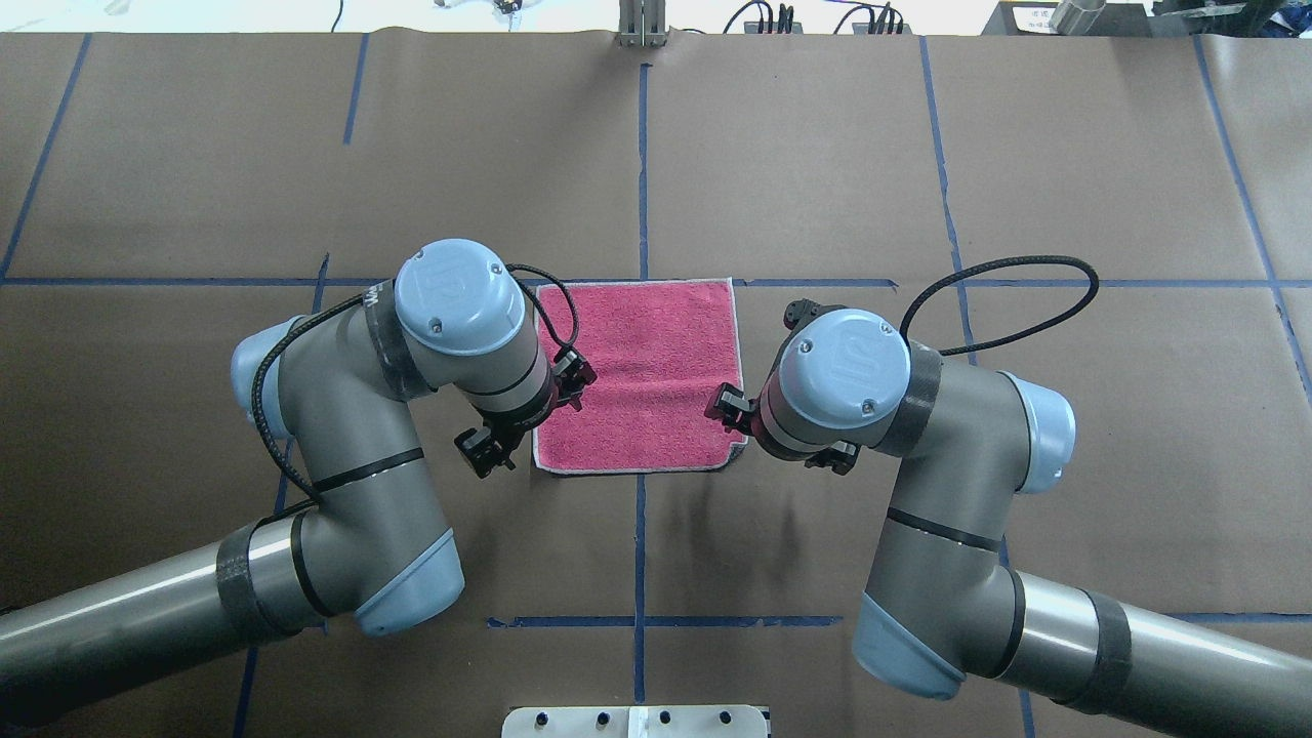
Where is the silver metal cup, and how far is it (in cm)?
(1071, 17), 107.5 cm
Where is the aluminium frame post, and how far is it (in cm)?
(641, 23), 98.9 cm
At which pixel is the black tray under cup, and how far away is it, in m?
(1010, 18), 1.104 m
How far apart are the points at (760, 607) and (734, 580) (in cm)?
3.8
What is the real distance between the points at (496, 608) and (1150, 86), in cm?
111.8
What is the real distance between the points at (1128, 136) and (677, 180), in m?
0.625
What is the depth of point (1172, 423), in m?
0.837
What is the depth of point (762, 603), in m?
0.763
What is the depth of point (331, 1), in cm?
119.7
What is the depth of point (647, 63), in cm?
102.1
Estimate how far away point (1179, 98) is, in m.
1.000
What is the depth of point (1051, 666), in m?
0.457
